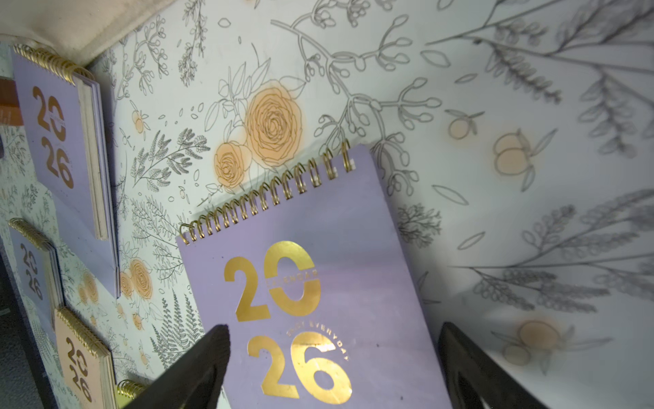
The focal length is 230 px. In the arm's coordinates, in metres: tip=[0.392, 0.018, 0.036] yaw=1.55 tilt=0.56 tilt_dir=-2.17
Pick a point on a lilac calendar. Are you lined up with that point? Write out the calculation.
Lilac calendar: pixel (300, 276)
Spot straight below the gripper: (345, 317)
Offset right in the picture ≈ -0.024 m
Offset up in the picture ≈ 0.013 m
Picture right, in the arm's axes = (cos(yaw), sin(yaw)) = (cos(1.55), sin(1.55)) = (0.021, 1.000)
Picture up, in the arm's axes = (-sin(yaw), cos(yaw)) = (-1.000, 0.021)
Move = offset right * picture right + offset up * picture up = -0.024 * (0.021, 1.000) + 0.013 * (-1.000, 0.021) = (-0.014, -0.024) m
Goal = tip + move = (0.392, 0.018) + (-0.014, -0.024) = (0.378, -0.006) m
Length of the move = sqrt((-0.014)^2 + (-0.024)^2) = 0.028 m
Lined up (within 0.02 m)? 0.028 >= 0.02, so no
